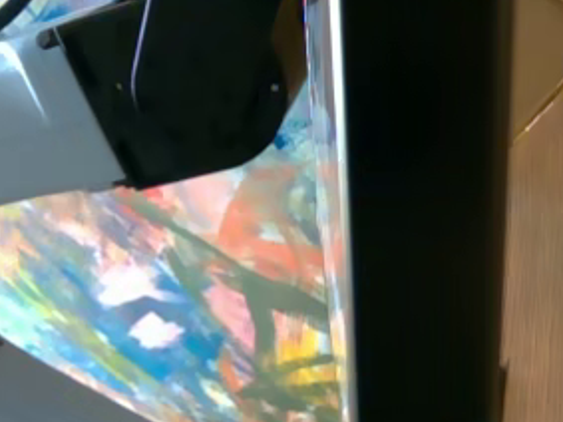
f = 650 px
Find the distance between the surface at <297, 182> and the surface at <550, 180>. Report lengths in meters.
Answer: 0.433 meters
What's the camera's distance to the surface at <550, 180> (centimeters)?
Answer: 60.0 centimeters
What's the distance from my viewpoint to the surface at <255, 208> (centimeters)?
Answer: 102.8 centimeters
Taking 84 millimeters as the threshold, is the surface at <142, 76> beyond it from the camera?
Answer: Yes
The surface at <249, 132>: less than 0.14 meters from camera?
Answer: No
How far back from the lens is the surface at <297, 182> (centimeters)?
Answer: 96.4 centimeters
